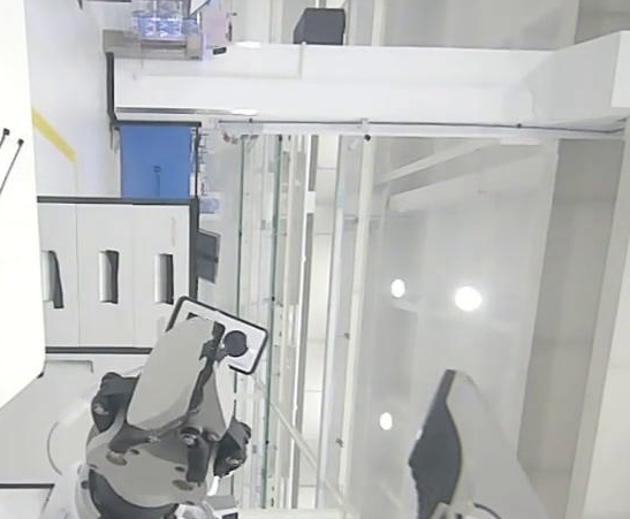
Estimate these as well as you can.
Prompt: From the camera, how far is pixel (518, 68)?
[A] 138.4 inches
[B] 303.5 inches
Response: [A]

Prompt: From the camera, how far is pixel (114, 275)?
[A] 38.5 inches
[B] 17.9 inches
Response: [A]

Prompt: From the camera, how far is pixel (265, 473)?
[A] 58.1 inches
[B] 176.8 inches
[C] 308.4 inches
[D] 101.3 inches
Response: [B]

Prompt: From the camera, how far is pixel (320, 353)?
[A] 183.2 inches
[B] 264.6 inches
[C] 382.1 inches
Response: [A]

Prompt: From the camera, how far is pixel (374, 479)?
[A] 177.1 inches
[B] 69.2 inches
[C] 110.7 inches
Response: [A]

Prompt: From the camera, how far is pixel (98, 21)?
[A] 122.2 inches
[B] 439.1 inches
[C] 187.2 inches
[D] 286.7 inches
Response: [A]

